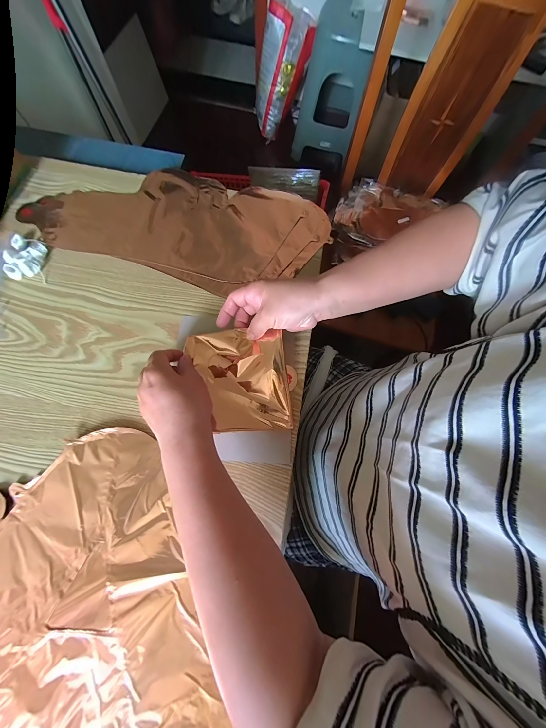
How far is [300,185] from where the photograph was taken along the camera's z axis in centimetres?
71.3

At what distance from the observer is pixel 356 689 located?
0.147m

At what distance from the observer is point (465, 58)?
0.554 m

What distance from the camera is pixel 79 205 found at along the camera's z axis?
407 millimetres

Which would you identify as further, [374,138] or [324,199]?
[374,138]

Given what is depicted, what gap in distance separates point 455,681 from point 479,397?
0.556ft

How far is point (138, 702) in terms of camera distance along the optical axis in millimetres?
240

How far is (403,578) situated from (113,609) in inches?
11.52

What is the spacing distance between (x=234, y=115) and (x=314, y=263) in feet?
6.036

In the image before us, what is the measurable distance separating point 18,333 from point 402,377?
0.518 m

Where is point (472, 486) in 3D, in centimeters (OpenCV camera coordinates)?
(13.2, 8.1, 16.1)

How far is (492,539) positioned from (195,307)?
38.0cm

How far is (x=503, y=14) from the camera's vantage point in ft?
1.601

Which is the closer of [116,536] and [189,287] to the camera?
[116,536]

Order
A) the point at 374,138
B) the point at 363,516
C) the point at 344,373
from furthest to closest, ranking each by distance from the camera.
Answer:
the point at 374,138 > the point at 344,373 > the point at 363,516

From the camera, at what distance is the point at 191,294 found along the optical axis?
0.368 m

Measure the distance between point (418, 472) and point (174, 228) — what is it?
0.459 meters

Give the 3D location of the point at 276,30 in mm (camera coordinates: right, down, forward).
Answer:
(16, -1739, 1272)

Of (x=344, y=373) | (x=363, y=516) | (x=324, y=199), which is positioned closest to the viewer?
(x=363, y=516)

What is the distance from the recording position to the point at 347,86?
58.00 inches

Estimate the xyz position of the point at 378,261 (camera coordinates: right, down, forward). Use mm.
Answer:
(115, -113, 267)

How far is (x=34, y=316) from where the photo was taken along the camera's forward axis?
0.351 metres

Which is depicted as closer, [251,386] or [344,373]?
[251,386]
